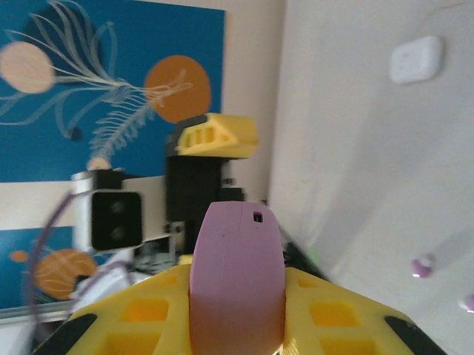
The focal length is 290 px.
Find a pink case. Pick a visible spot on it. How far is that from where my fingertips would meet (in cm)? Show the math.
Where the fingertips would meet: pixel (239, 281), depth ≈ 9.4 cm
Pink case: pixel (238, 268), depth ≈ 7.8 cm
Forward = object depth - fingertip depth = 7.8 - 9.4 = -1.6 cm
Right of the fingertips ≈ -0.1 cm
Down from the fingertips ≈ -0.9 cm
Distance = √(forward² + right² + down²) = √((-1.6)² + (-0.1)² + (-0.9)²) = 1.8 cm
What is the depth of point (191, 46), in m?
0.687
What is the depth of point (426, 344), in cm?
5.3
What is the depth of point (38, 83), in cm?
63.4
